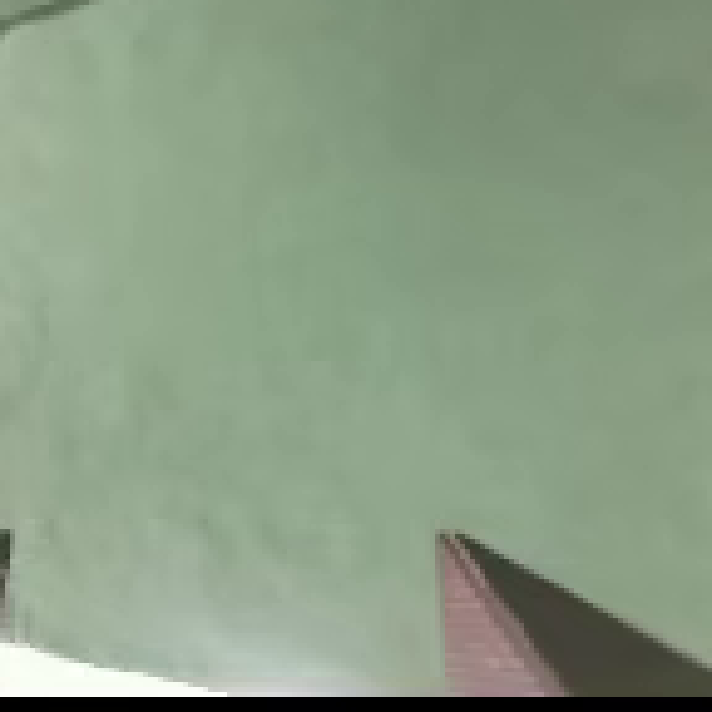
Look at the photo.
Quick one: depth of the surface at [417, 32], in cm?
approx. 27.5 centimeters

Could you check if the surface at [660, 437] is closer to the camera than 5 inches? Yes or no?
no

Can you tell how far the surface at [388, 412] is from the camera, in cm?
approx. 30.7 centimeters

